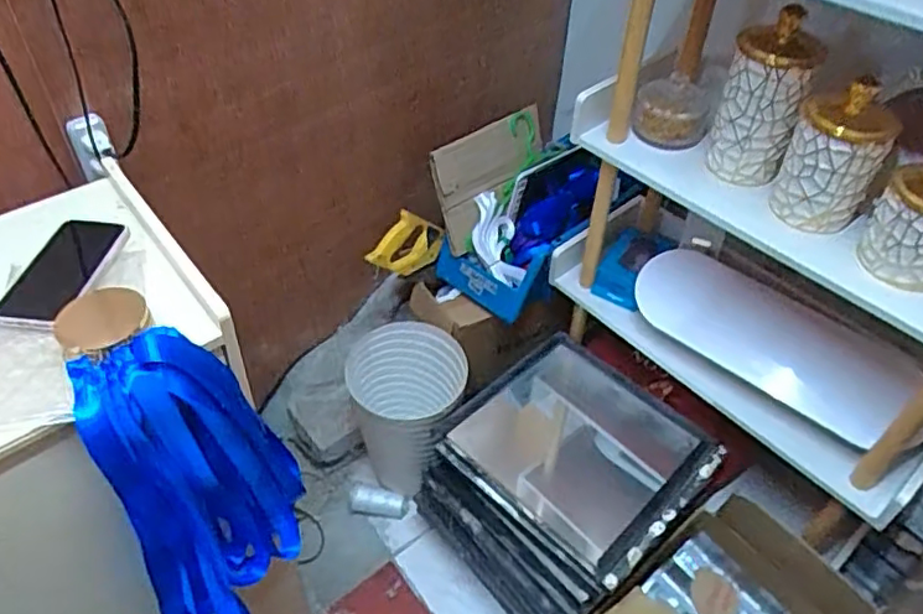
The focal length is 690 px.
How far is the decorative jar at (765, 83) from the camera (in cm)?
90.3
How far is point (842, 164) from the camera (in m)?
0.791
